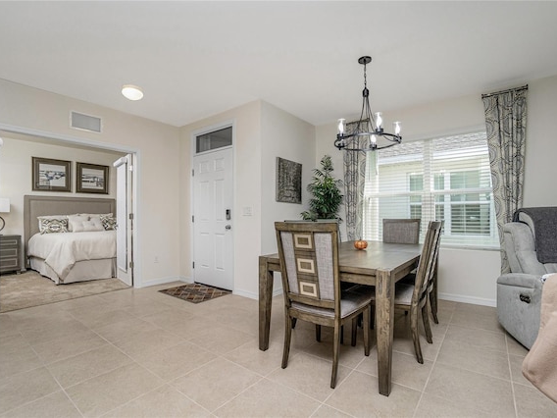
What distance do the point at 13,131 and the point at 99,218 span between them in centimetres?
338

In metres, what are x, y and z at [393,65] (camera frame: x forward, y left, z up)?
(2.91, -1.17, 1.45)

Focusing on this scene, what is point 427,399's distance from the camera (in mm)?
1665

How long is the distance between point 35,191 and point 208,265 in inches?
168

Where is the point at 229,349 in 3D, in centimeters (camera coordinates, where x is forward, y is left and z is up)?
(233, 38, -112)

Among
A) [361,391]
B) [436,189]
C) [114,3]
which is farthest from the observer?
[436,189]

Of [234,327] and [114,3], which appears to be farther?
[234,327]

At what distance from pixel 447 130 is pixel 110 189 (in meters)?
7.04

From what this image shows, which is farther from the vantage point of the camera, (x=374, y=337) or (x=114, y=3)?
(x=374, y=337)

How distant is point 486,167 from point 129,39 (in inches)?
159

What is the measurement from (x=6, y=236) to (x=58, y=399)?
16.8 feet

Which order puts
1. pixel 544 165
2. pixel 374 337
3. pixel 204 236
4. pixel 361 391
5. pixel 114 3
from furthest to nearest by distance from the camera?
pixel 204 236 → pixel 544 165 → pixel 374 337 → pixel 114 3 → pixel 361 391

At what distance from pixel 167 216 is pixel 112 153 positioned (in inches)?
127

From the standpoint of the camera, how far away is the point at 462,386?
1.79 meters

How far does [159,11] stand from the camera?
219 centimetres

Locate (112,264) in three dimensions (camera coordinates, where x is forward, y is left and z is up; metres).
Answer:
(5.14, 2.87, -0.96)

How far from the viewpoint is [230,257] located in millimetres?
4148

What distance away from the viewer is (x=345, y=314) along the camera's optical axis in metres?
1.85

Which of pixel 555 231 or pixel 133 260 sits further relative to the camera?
pixel 133 260

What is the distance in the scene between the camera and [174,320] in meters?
3.02

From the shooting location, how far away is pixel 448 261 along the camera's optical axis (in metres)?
3.66

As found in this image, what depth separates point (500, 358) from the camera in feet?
6.93

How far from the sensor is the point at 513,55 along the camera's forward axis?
2.68 meters
